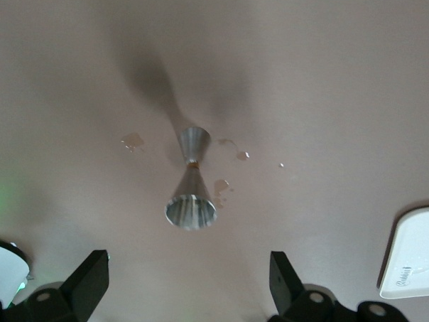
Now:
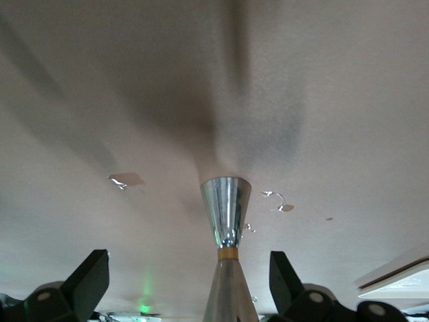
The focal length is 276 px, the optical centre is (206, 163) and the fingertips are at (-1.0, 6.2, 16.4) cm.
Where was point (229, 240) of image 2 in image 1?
[193, 160]
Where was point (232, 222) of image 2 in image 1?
[195, 151]
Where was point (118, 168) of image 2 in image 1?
[124, 130]
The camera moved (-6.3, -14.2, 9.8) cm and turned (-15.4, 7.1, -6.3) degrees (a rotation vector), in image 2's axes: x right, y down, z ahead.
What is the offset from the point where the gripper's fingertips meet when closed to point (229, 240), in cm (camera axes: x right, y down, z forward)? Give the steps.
Match in image 1: (193, 160)
Lens distortion: small
Without the rotation = (193, 160) rotated by (15.4, -7.1, 6.3) degrees = (162, 80)
Parallax in y = 80 − 240 = -160 px
Pixels from centre = 80 − 163 = -83 px
Depth = (focal length × move down − pixels from centre × move ahead) ÷ parallax = (276 × (-14.2) − (-83) × 9.8) ÷ (-160) = (-3919.2 − (-813.4)) ÷ (-160) = -3105.8 ÷ (-160) = 19.4 cm
Right of the camera = (x − centre x) × depth ÷ focal length = (229 − 206) × 19.4 ÷ 276 = 1.6 cm
Down from the camera = (y − centre y) × depth ÷ focal length = (240 − 163) × 19.4 ÷ 276 = 5.4 cm
From the fingertips = (right, down, depth) − fingertips = (1.6, 5.4, 19.4) − (-1.0, 6.2, 16.4) = (2.6, -0.8, 3.0) cm
Would closing now pinch that exact spot? no
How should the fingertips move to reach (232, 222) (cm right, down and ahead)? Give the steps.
Match in image 1: (195, 151)
Lens distortion: small
Without the rotation = (195, 151) rotated by (15.4, -7.1, 6.3) degrees = (165, 70)
Parallax in y = 70 − 222 = -152 px
Pixels from centre = 70 − 163 = -93 px
Depth = (focal length × move down − pixels from centre × move ahead) ÷ parallax = (276 × (-14.2) − (-93) × 9.8) ÷ (-152) = (-3919.2 − (-911.4)) ÷ (-152) = -3007.8 ÷ (-152) = 19.8 cm
Right of the camera = (x − centre x) × depth ÷ focal length = (232 − 206) × 19.8 ÷ 276 = 1.9 cm
Down from the camera = (y − centre y) × depth ÷ focal length = (222 − 163) × 19.8 ÷ 276 = 4.2 cm
From the fingertips = (right, down, depth) − fingertips = (1.9, 4.2, 19.8) − (-1.0, 6.2, 16.4) = (2.9, -2.0, 3.4) cm
Would closing now pinch that exact spot? no
